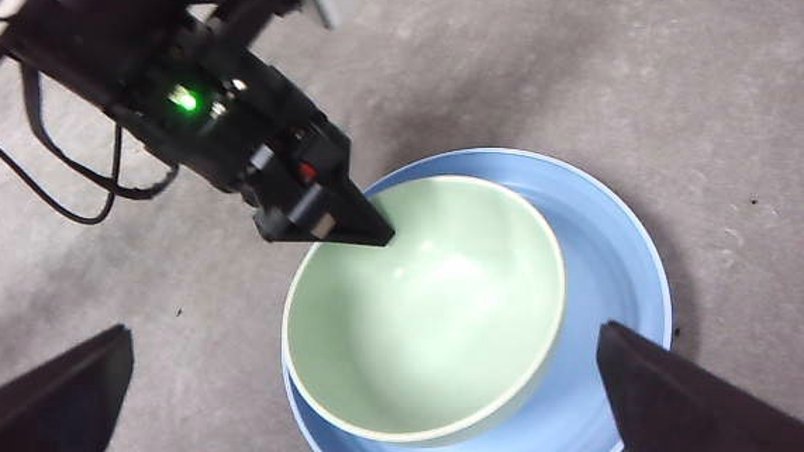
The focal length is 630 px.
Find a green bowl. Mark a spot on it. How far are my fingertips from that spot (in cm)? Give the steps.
Where the fingertips would meet: pixel (369, 343), depth: about 12.3 cm
Green bowl: pixel (417, 340), depth: about 33.3 cm
Ahead = object depth - fingertip depth = 33.3 - 12.3 = 21.0 cm
Right of the fingertips: about 2.7 cm
Down from the fingertips: about 4.9 cm
Distance = sqrt(ahead^2 + right^2 + down^2) = sqrt(21.0^2 + 2.7^2 + 4.9^2) = 21.7 cm
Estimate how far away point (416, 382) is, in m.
0.319
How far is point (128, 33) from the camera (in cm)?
24.1
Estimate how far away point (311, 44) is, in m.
0.532
